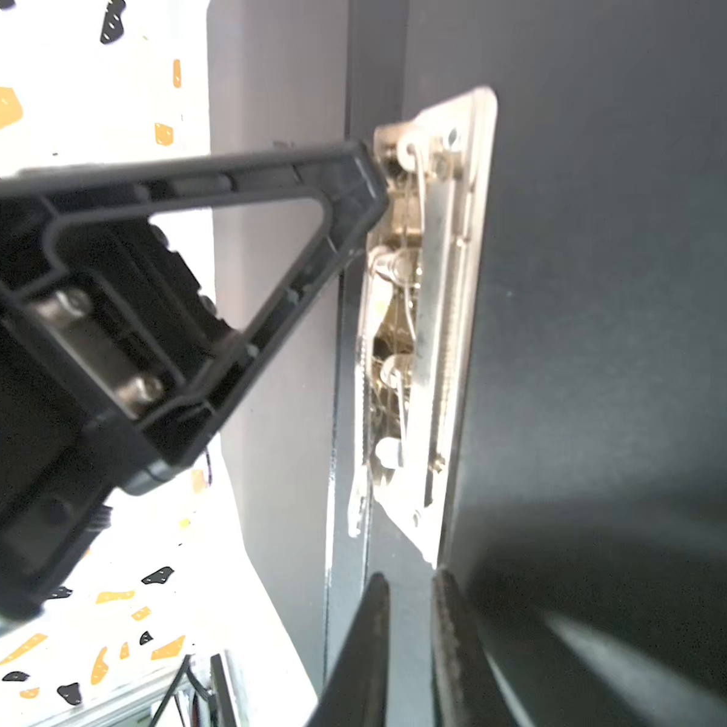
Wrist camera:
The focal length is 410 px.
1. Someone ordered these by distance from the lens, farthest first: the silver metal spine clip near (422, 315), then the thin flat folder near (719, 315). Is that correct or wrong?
Correct.
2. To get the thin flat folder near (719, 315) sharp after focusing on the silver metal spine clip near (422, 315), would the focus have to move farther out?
No.
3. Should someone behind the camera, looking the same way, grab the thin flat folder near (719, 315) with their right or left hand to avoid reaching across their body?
Right.
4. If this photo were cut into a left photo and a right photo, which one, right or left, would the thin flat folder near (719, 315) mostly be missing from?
Left.
